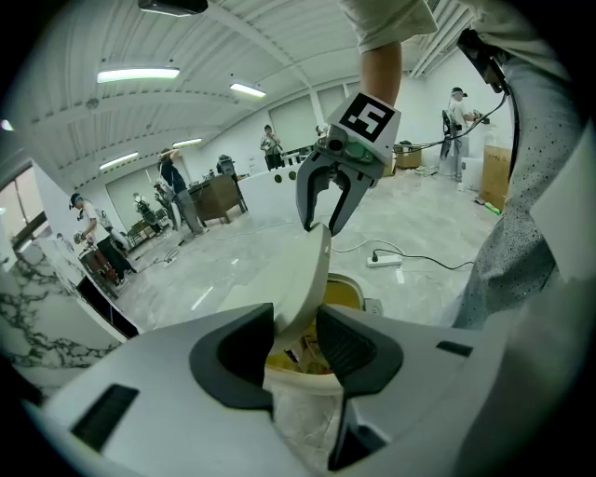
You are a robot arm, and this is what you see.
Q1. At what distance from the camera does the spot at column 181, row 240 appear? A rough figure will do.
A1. About 214 centimetres.

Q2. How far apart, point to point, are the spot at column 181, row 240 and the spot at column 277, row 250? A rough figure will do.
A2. About 214 centimetres.

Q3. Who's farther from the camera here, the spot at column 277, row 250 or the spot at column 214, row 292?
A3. The spot at column 277, row 250.

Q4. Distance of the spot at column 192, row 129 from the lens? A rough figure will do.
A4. About 340 centimetres.

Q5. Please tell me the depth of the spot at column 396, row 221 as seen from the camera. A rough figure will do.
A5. About 106 centimetres.

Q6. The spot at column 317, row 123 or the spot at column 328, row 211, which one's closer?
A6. The spot at column 328, row 211.

